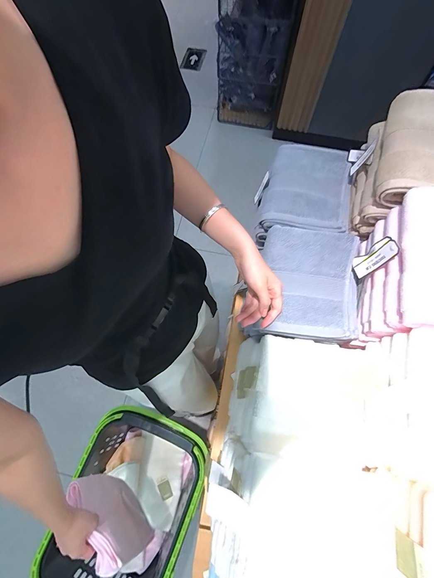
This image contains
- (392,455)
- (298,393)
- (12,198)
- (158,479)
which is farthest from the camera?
(158,479)

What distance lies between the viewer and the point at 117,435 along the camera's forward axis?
978 millimetres

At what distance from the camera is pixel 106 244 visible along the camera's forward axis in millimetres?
231

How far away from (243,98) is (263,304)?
2115 mm

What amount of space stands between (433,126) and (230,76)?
1949 millimetres

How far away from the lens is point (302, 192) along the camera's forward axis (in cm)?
57.0

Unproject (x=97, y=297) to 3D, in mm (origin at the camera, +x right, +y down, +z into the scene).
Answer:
(-107, 8, 245)

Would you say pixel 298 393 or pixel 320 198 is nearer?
pixel 298 393

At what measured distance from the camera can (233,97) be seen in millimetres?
2047

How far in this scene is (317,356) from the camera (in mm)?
497

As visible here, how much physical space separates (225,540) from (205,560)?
24.5 centimetres

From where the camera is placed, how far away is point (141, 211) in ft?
0.796

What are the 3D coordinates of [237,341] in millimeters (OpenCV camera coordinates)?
(55, 144, 743)

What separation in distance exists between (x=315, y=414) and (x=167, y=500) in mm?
825

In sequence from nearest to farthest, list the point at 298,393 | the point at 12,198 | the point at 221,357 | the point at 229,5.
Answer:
the point at 12,198 → the point at 298,393 → the point at 221,357 → the point at 229,5

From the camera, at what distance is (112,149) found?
0.204 meters

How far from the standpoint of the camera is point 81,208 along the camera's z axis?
0.674 ft

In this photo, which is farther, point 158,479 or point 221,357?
point 221,357

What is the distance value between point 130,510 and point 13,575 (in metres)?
0.989

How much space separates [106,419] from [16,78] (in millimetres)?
940

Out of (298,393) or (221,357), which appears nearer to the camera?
(298,393)

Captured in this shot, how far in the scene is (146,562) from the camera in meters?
0.931

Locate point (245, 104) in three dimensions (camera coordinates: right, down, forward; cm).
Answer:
(21.4, -136.9, 202.5)
